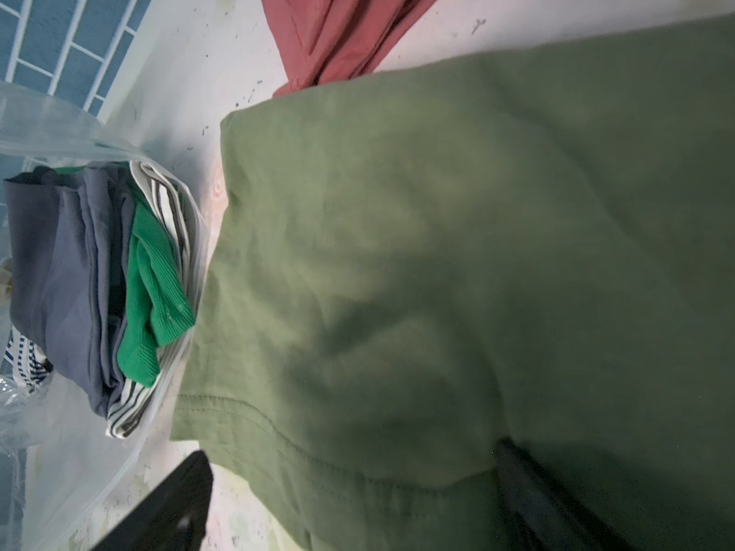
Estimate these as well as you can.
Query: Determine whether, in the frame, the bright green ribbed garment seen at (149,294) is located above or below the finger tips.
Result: above
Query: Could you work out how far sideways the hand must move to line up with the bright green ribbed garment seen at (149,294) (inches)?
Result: 5.9 in to the left
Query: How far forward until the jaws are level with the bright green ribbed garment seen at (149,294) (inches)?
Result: 5.4 in
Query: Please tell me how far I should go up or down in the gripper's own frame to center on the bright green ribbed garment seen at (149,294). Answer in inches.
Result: 0.9 in down
